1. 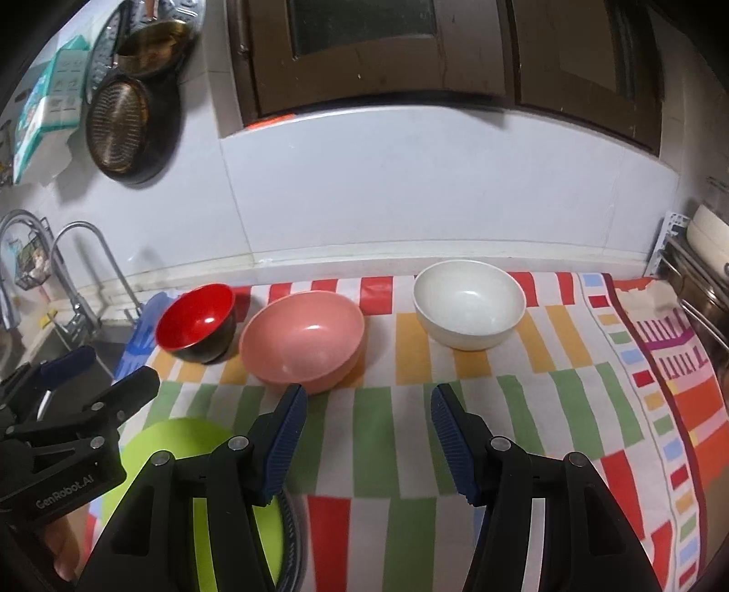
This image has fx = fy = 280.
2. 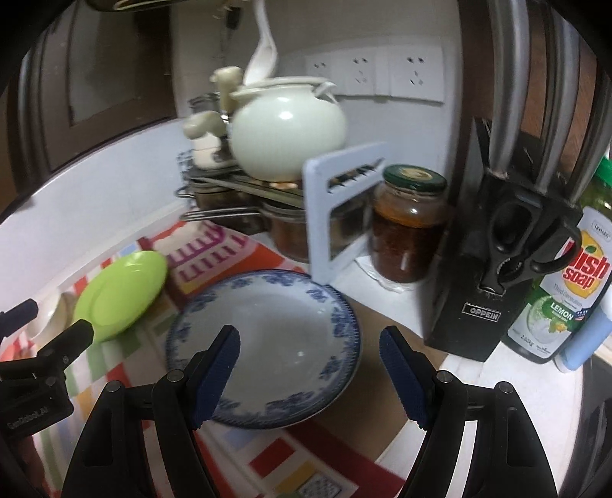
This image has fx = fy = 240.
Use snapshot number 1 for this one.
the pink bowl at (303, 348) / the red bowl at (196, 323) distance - 15.4 cm.
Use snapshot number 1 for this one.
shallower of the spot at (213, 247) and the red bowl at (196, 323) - The red bowl at (196, 323).
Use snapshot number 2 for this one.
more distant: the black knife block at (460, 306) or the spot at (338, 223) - The spot at (338, 223).
